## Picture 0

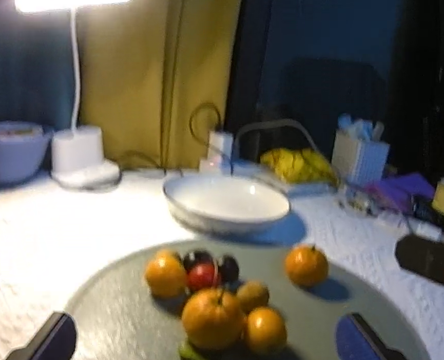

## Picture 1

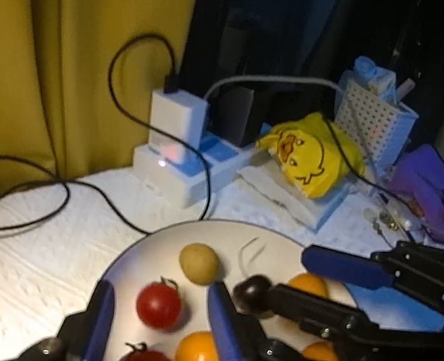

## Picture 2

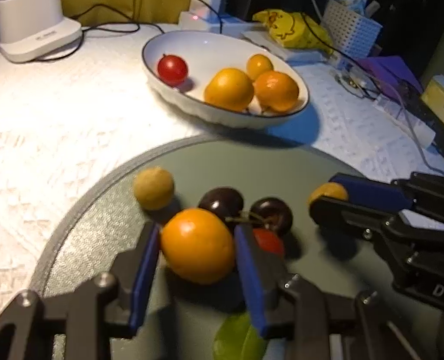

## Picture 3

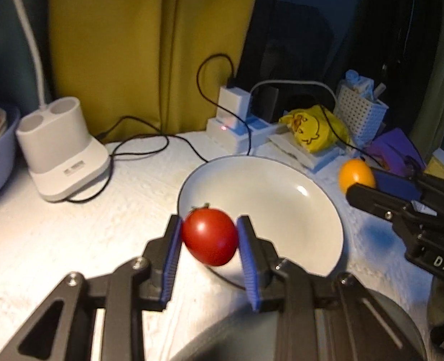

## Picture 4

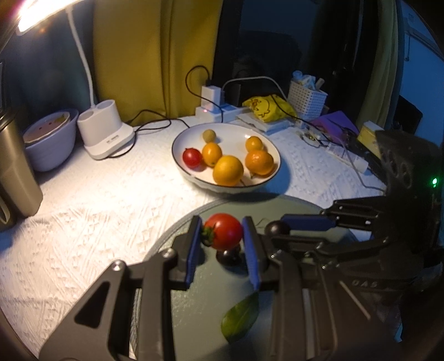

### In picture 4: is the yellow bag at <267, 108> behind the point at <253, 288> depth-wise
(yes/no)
yes

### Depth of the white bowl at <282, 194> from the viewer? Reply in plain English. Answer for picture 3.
About 267 mm from the camera.

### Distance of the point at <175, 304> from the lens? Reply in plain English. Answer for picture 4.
Close to 124 mm.

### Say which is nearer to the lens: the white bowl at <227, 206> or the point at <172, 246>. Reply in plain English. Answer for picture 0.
It looks like the point at <172, 246> is nearer.

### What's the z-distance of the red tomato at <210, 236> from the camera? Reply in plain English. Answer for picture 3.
About 103 mm from the camera.

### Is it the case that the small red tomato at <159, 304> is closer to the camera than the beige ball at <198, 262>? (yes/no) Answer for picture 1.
yes

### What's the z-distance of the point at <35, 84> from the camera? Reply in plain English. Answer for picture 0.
About 465 mm.

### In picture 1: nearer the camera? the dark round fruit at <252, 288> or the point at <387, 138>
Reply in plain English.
The dark round fruit at <252, 288>.

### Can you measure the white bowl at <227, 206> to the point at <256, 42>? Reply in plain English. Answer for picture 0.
Looks like 396 mm.

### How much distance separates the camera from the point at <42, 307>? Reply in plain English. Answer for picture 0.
Its depth is about 204 mm.

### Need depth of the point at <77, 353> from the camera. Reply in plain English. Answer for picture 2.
About 47 mm from the camera.

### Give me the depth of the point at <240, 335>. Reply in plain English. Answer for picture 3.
143 mm, roughly.

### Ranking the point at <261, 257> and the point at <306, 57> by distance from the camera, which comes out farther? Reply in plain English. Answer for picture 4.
The point at <306, 57> is further.

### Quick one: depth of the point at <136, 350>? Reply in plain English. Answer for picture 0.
Around 185 mm.

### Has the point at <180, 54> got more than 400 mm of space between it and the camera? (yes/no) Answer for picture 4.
no

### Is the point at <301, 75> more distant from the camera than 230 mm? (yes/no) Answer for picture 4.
yes

